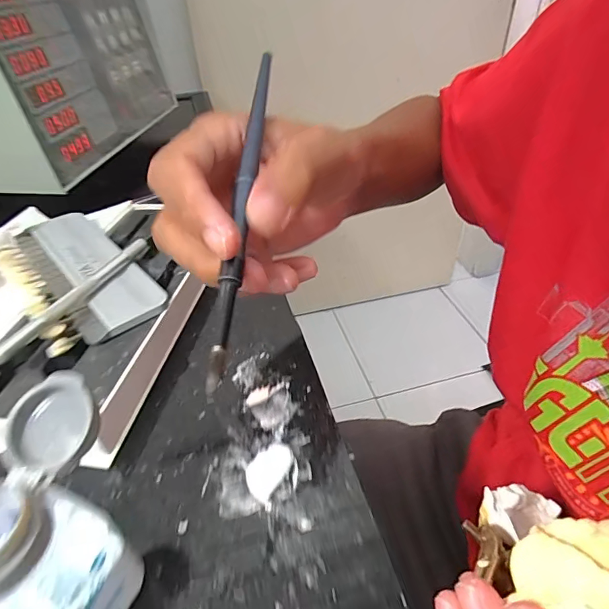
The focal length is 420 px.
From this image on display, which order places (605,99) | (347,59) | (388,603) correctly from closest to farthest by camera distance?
1. (388,603)
2. (605,99)
3. (347,59)

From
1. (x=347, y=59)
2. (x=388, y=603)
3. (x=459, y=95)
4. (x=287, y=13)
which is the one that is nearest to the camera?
(x=388, y=603)

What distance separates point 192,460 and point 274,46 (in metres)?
1.049

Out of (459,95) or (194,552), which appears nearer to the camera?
(194,552)

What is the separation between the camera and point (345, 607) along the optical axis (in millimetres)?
152

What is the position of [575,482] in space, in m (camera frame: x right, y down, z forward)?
(0.171, 0.113, 0.265)

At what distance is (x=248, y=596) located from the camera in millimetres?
156

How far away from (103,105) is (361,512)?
0.512 m

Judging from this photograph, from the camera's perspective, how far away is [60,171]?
41.1 cm

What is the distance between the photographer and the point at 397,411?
3.726ft

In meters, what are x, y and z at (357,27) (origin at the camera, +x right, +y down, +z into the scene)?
(0.120, -0.624, 0.927)

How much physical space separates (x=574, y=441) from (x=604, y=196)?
0.493 ft

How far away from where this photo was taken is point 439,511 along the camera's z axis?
14.49 inches

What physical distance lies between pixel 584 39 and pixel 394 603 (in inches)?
11.11

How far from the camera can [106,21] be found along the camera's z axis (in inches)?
19.82

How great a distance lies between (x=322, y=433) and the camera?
206 millimetres

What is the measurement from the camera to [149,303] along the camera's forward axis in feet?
0.804

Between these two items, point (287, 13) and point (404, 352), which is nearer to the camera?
point (287, 13)

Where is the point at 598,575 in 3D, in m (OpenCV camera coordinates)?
(0.083, 0.076, 0.118)

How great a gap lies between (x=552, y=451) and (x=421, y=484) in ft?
0.487

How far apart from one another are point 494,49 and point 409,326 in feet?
2.861

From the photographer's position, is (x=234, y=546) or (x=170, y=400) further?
(x=170, y=400)

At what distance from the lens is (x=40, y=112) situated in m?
0.397
